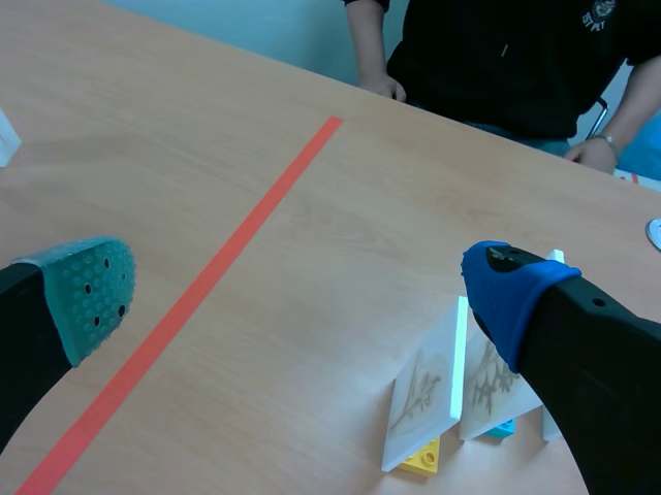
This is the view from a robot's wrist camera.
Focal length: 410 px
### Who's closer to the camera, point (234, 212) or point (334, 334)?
point (334, 334)

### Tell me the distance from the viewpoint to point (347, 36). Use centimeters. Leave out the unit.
103.1

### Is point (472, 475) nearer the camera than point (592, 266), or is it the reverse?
point (472, 475)

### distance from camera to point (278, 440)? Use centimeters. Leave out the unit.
31.0

